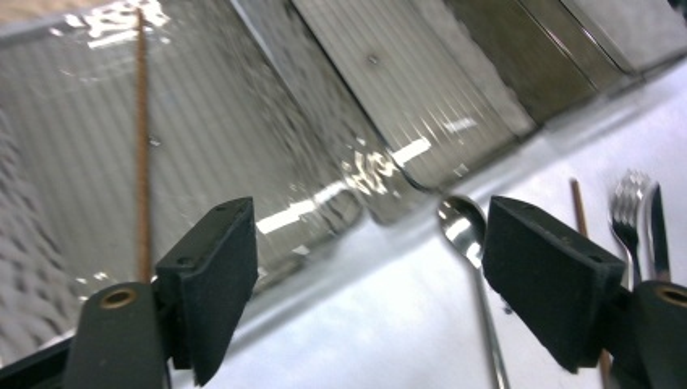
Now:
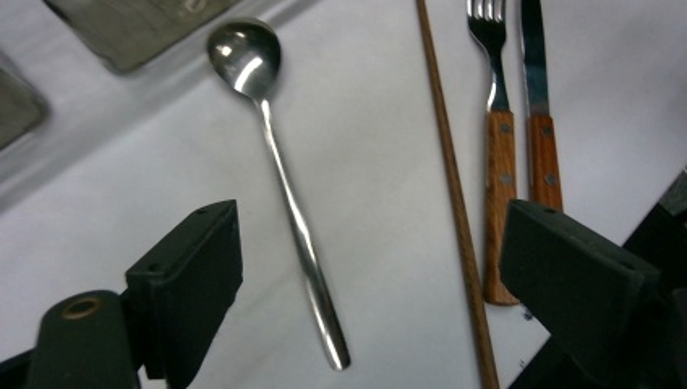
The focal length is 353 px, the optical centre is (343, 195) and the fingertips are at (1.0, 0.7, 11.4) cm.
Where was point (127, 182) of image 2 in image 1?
[381, 305]
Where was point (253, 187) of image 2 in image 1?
[464, 324]
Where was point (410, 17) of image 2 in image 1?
[570, 212]
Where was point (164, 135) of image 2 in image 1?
[406, 274]
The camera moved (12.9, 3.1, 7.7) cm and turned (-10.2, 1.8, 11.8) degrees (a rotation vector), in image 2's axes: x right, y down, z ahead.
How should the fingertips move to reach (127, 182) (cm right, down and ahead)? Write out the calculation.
In image 1: (381, 305)
Lens distortion: small
Without the rotation = (381, 305) rotated by (10.2, -1.8, -11.8) degrees = (383, 231)
Parallax in x = 383 − 127 = 256 px
Pixels from centre = 383 − 343 = 40 px
Depth = (focal length × move right − pixels from centre × move ahead) ÷ parallax = (353 × 12.9 − 40 × 7.7) ÷ 256 = (4553.7 − 308) ÷ 256 = 4245.7 ÷ 256 = 16.6 cm
Right of the camera = (x − centre x) × depth ÷ focal length = (127 − 343) × 16.6 ÷ 353 = -10.2 cm
Down from the camera = (y − centre y) × depth ÷ focal length = (182 − 195) × 16.6 ÷ 353 = -0.6 cm
Offset = (right, down, depth) − fingertips = (-10.2, -0.6, 16.6) − (1.0, 0.7, 11.4) = (-11.2, -1.3, 5.2) cm
Between the fingers? no
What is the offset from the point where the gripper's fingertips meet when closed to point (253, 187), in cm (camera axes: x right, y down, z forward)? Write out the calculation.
In image 1: (464, 324)
Lens distortion: small
Without the rotation = (464, 324) rotated by (10.2, -1.8, -11.8) degrees = (463, 231)
Parallax in x = 463 − 253 = 210 px
Pixels from centre = 463 − 343 = 120 px
Depth = (focal length × move right − pixels from centre × move ahead) ÷ parallax = (353 × 12.9 − 120 × 7.7) ÷ 210 = (4553.7 − 924) ÷ 210 = 3629.7 ÷ 210 = 17.3 cm
Right of the camera = (x − centre x) × depth ÷ focal length = (253 − 343) × 17.3 ÷ 353 = -4.4 cm
Down from the camera = (y − centre y) × depth ÷ focal length = (187 − 195) × 17.3 ÷ 353 = -0.4 cm
Offset = (right, down, depth) − fingertips = (-4.4, -0.4, 17.3) − (1.0, 0.7, 11.4) = (-5.4, -1.1, 5.9) cm
Between the fingers? no
